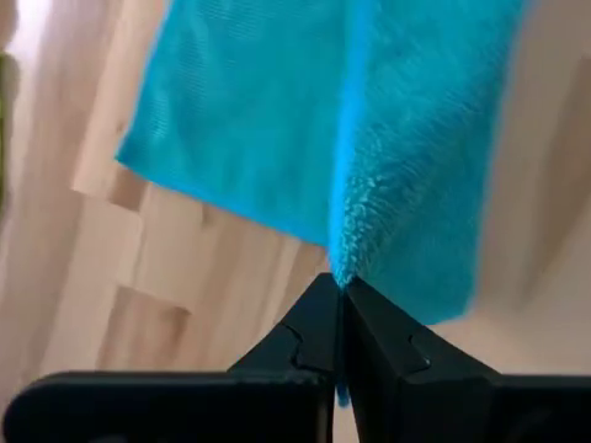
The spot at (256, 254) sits 20.9 cm from the camera.
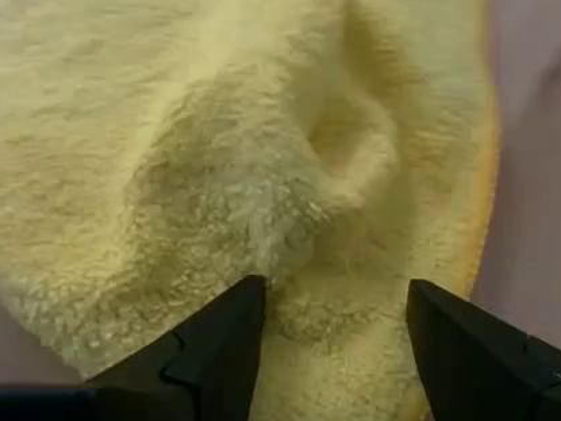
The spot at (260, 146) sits 10.6 cm from the camera.
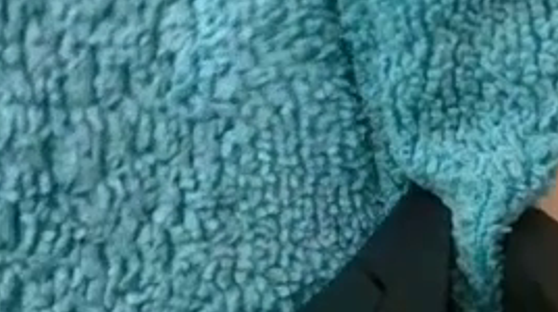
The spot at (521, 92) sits 9.5 cm from the camera.
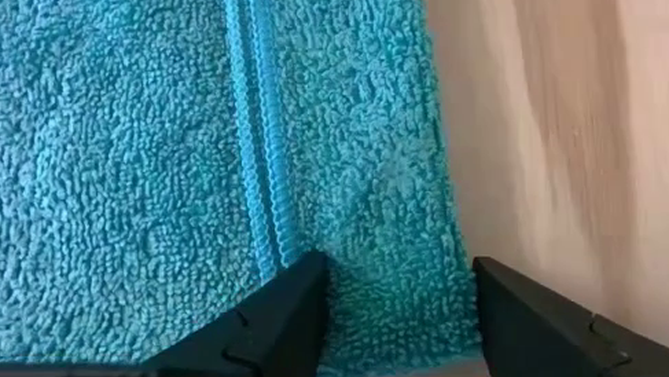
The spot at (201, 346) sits 6.2 cm from the camera.
